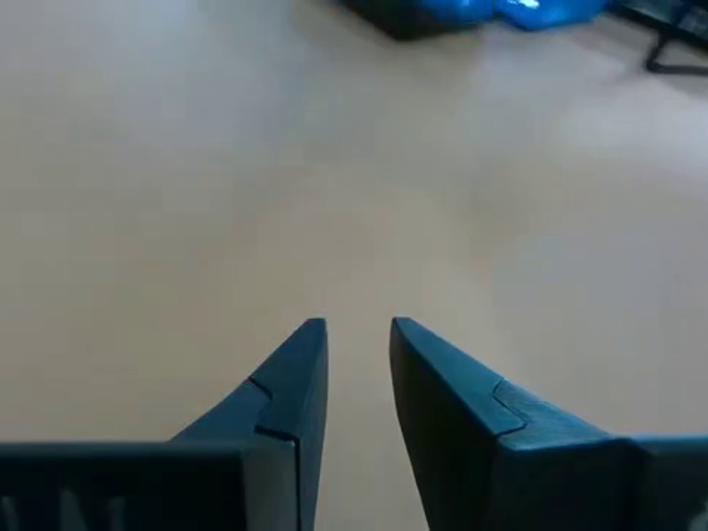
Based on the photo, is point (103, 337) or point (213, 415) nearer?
point (213, 415)

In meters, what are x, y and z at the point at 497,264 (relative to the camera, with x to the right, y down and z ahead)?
(0.056, 0.000, 0.191)

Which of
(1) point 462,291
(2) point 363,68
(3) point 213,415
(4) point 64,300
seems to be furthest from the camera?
(2) point 363,68

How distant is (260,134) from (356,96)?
0.064 metres

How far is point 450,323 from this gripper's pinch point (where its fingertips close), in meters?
0.066

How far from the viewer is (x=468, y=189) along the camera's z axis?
0.219 metres

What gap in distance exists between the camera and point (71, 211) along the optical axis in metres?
0.171

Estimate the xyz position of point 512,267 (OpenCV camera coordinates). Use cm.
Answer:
(6.2, 0.1, 19.2)

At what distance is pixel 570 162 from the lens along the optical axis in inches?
9.75

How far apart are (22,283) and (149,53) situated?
0.158 meters

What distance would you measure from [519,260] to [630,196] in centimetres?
8.5

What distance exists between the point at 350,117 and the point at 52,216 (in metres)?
0.142

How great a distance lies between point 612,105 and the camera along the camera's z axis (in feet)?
0.973

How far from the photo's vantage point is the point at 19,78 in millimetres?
218

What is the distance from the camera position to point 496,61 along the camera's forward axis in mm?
311

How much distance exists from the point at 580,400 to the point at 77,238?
179 mm

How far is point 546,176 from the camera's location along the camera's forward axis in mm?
237

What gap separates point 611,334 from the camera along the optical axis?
0.178 m

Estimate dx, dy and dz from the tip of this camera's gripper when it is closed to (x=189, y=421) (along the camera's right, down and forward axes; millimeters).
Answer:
(-50, 24, 21)

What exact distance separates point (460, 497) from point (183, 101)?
21.7cm

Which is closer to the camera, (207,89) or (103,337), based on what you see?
(103,337)

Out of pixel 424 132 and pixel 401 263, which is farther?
pixel 424 132

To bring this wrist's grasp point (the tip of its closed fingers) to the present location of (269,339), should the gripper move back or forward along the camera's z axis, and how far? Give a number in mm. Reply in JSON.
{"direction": "forward", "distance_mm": 42}

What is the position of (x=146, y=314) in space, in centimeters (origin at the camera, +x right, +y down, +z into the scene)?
(-6.6, 1.6, 14.9)

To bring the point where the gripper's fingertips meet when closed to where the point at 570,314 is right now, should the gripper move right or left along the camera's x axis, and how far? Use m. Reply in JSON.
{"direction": "right", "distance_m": 0.075}

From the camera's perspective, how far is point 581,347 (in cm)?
17.2

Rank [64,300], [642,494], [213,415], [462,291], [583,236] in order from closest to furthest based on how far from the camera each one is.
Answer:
[642,494] → [213,415] → [64,300] → [462,291] → [583,236]
